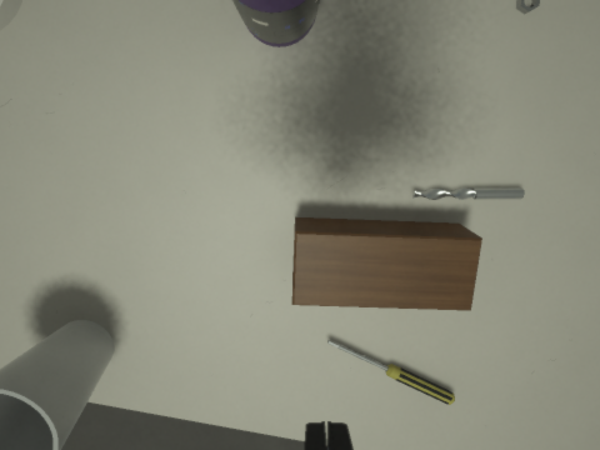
Q: The screwdriver located at column 405, row 376 or the cup located at column 38, row 381: which one is farther away from the camera?
Options: the screwdriver | the cup
A: the screwdriver
Q: depth of pixel column 518, row 183
Options: 31.8 cm | 69.7 cm
A: 31.8 cm
Q: Is it more than 20 cm from the camera to the block located at column 384, row 264?
Options: Yes | No
A: Yes
Q: Pick the nearer of the nut located at column 525, row 8 and pixel column 245, row 419.
Options: pixel column 245, row 419 | the nut located at column 525, row 8
A: the nut located at column 525, row 8
Q: Could you estimate how far pixel column 373, row 10 is from the camera?
Options: 28.6 cm | 19.6 cm
A: 28.6 cm
Q: dist the cup located at column 38, row 381 to the nut located at column 525, row 8?
Options: 40.1 cm | 21.2 cm
A: 40.1 cm
